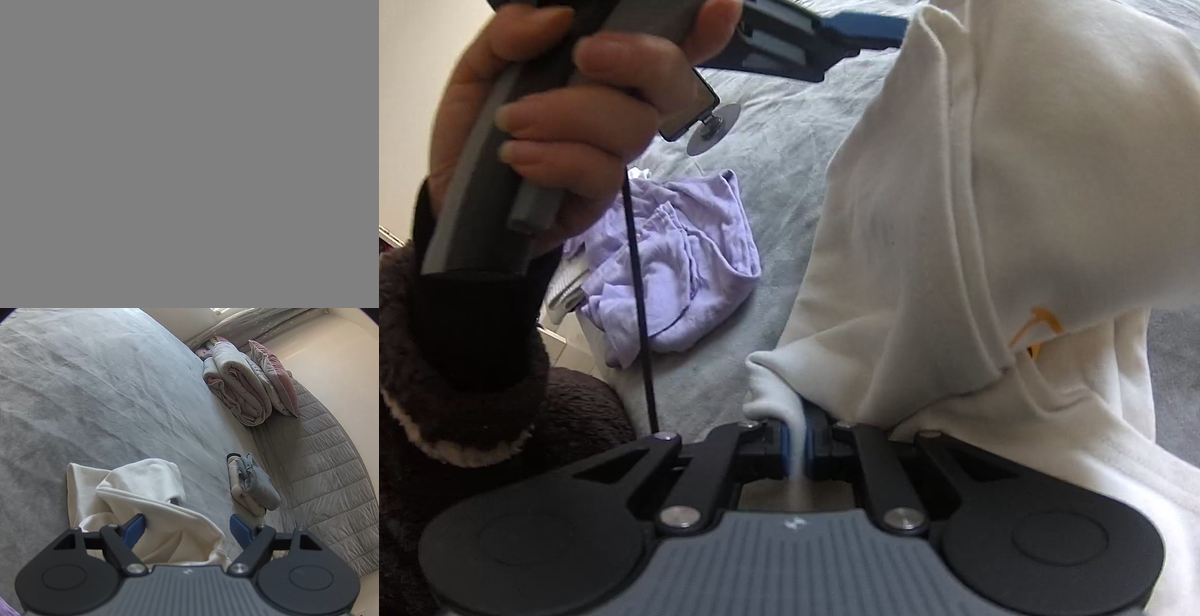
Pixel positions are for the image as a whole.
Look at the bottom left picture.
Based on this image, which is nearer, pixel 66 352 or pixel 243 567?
pixel 243 567

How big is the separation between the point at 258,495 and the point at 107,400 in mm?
454

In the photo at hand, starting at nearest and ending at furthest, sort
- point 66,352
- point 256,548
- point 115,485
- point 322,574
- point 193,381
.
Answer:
point 322,574 < point 256,548 < point 115,485 < point 66,352 < point 193,381

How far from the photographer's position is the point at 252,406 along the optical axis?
1032 millimetres

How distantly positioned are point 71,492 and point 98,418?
0.138 meters

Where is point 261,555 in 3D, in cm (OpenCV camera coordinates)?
(3.4, 3.6, 6.9)

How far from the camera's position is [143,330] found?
23.89 inches

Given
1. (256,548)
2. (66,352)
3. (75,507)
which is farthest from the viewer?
(66,352)

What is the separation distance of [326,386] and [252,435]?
89.6 cm

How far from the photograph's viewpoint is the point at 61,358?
0.717 feet

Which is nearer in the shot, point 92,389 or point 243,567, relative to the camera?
point 243,567

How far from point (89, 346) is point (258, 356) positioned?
4.041ft

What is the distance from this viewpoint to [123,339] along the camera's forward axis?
0.432 m

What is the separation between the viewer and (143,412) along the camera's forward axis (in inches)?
13.96

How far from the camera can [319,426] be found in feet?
3.089

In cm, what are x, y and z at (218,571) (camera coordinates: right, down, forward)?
(1.2, 3.6, 5.9)

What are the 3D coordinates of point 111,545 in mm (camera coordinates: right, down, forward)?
(-36, 33, 74)

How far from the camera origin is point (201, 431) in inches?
21.57

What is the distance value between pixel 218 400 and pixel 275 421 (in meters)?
0.511

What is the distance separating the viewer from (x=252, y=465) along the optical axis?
1.640ft

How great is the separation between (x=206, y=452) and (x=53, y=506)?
0.429 meters

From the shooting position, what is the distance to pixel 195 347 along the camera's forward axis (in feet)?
5.845

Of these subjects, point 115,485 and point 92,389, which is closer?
point 115,485
